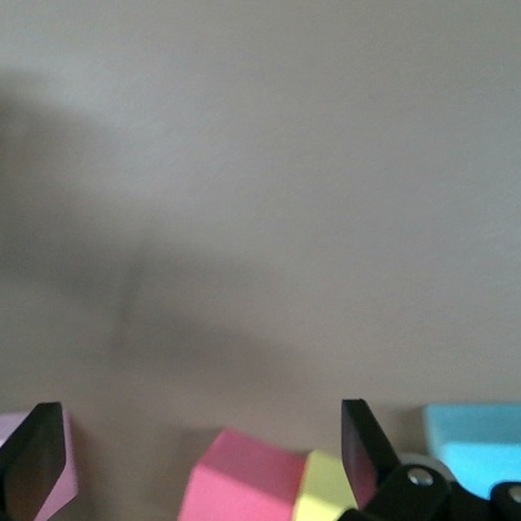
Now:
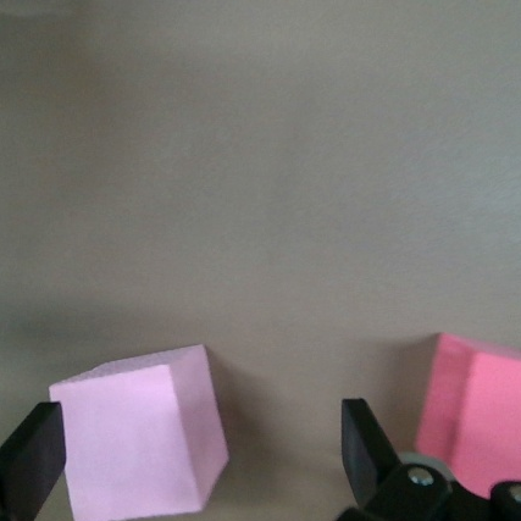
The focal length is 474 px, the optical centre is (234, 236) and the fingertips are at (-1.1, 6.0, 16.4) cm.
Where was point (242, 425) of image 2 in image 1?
[89, 470]
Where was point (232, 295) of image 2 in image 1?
[89, 376]
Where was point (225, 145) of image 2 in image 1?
[90, 264]
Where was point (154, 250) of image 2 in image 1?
[39, 335]
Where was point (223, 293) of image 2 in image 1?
[83, 373]
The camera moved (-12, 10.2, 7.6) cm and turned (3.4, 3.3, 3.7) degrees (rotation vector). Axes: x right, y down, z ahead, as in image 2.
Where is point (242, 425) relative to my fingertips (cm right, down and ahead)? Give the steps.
Same point in image 1: (89, 470)
Lens distortion: small
With the camera's turn undone = (89, 470) rotated by (-3.4, -3.3, -3.7) degrees = (71, 521)
Parallax in x = 71 - 242 = -171 px
Pixels from centre = 71 - 234 = -163 px
Depth = (focal length * move right - pixels from centre * move ahead) / parallax = (474 * (-12) - (-163) * 7.6) / (-171) = (-5688 - (-1238.8)) / (-171) = -4449.2 / (-171) = 26.0 cm
Right of the camera = (x - centre x) * depth / focal length = (242 - 234) * 26.0 / 474 = 0.4 cm
Down from the camera = (y - centre y) * depth / focal length = (425 - 236) * 26.0 / 474 = 10.4 cm
From the fingertips = (right, down, depth) - fingertips = (0.4, 10.4, 26.0) - (-1.1, 6.0, 16.4) = (1.5, 4.4, 9.6) cm
Would the fingertips close on that exact spot? no
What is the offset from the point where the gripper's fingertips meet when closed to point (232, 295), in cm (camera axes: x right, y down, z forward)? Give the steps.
Same point in image 1: (89, 376)
Lens distortion: small
With the camera's turn undone = (89, 376) rotated by (-3.4, -3.3, -3.7) degrees = (66, 421)
Parallax in x = 66 - 232 = -166 px
Pixels from centre = 66 - 234 = -168 px
Depth = (focal length * move right - pixels from centre * move ahead) / parallax = (474 * (-12) - (-168) * 7.6) / (-166) = (-5688 - (-1276.8)) / (-166) = -4411.2 / (-166) = 26.6 cm
Right of the camera = (x - centre x) * depth / focal length = (232 - 234) * 26.6 / 474 = -0.1 cm
Down from the camera = (y - centre y) * depth / focal length = (295 - 236) * 26.6 / 474 = 3.3 cm
From the fingertips = (right, down, depth) - fingertips = (-0.1, 3.3, 26.6) - (-1.1, 6.0, 16.4) = (1.0, -2.7, 10.2) cm
Would the fingertips close on that exact spot? no
